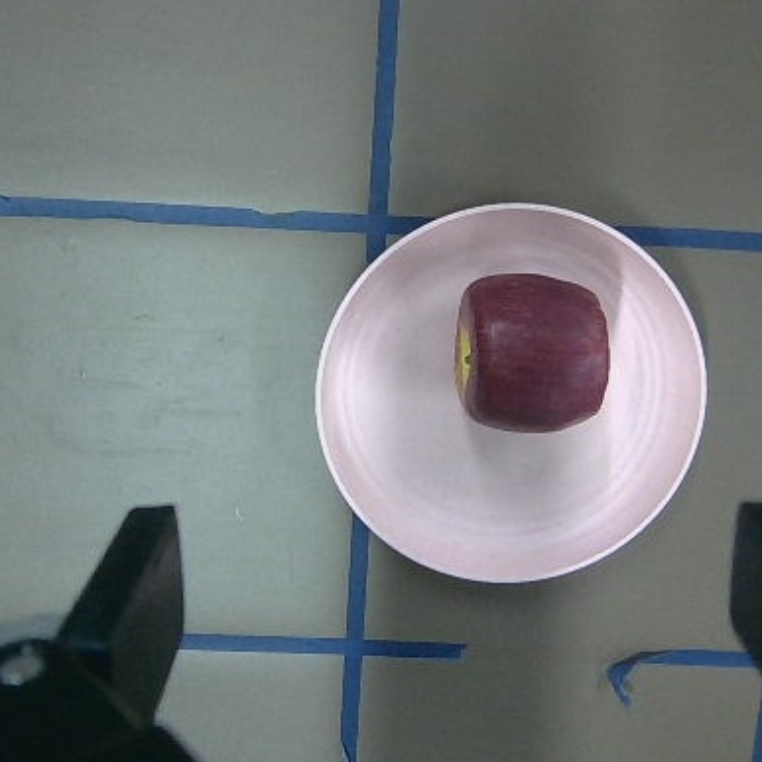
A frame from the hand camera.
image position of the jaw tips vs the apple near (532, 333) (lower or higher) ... lower
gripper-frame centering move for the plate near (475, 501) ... right by 2.8 centimeters / down by 13.1 centimeters
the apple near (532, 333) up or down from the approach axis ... down
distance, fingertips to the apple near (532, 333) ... 24.8 centimeters
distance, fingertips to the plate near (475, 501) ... 33.9 centimeters
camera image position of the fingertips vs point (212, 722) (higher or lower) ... higher
